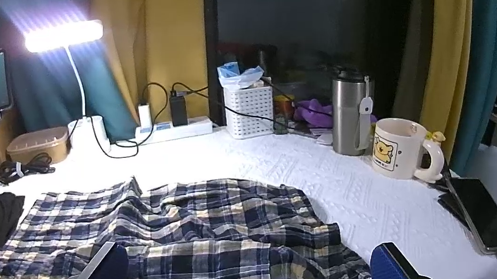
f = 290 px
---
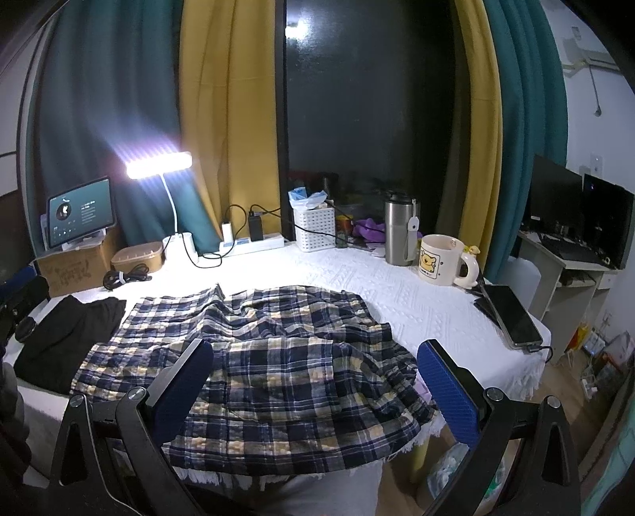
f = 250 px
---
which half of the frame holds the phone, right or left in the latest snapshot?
right

